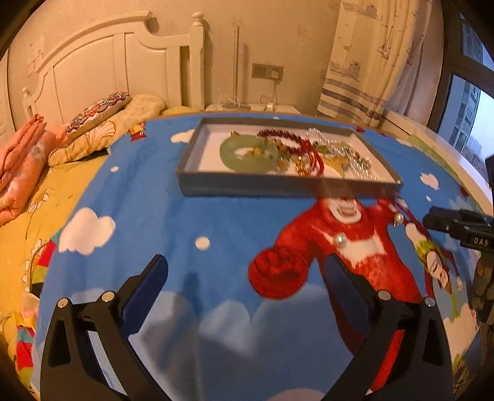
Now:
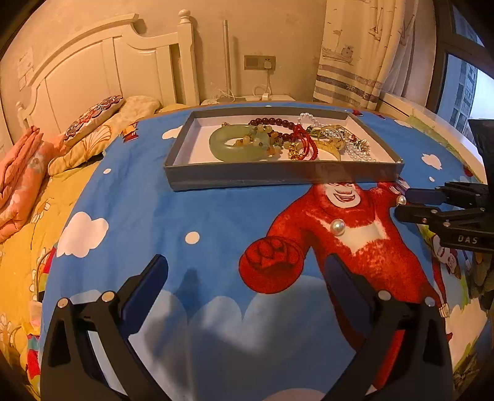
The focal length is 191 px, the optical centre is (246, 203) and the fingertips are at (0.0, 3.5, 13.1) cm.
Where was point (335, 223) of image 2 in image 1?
[338, 236]
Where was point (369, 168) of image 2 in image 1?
[370, 186]
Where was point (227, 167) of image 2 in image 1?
[237, 176]
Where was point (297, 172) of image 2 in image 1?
[304, 186]
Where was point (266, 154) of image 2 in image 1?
[275, 166]
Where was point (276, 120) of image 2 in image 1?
[283, 133]
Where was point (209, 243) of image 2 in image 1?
[219, 249]
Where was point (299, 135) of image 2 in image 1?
[306, 150]
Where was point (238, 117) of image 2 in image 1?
[247, 127]
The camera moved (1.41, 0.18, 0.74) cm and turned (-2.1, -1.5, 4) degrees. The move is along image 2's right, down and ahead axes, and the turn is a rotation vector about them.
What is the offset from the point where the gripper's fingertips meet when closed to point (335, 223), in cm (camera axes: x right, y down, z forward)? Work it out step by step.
In image 1: (338, 236)
Lens distortion: too large to triangulate
Depth ~ 15.2 cm
Right of the camera ~ 7.7 cm
Down from the camera ~ 1.7 cm
Offset = (right, down, depth) - fingertips = (7.7, 1.7, 15.2) - (0.0, 3.5, 13.1) = (7.7, -1.8, 2.1) cm
Is that point where the fingertips would close? no
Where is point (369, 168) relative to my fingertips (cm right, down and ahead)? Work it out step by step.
In image 1: (370, 186)
Lens distortion: too large to triangulate
Depth ~ 18.5 cm
Right of the camera ~ 14.2 cm
Down from the camera ~ -4.0 cm
Offset = (right, down, depth) - fingertips = (14.2, -4.0, 18.5) - (0.0, 3.5, 13.1) = (14.2, -7.5, 5.4) cm
Is that point where the fingertips would close? no
